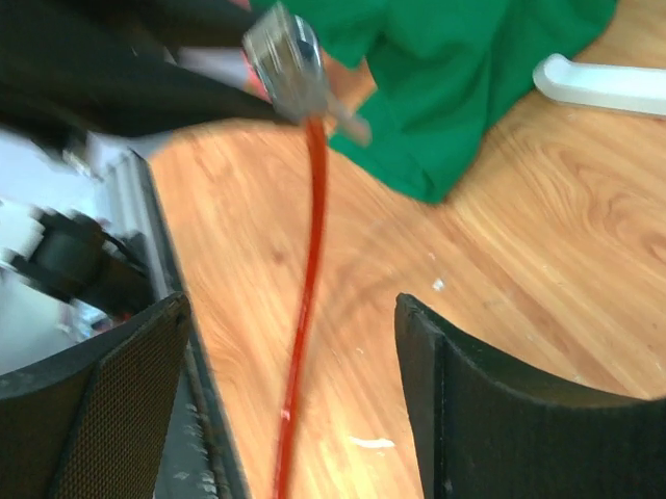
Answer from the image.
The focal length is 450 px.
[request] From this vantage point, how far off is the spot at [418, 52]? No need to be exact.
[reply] Around 360 millimeters
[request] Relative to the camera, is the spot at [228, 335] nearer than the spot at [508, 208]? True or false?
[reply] False
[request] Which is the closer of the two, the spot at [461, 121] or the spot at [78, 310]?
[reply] The spot at [461, 121]
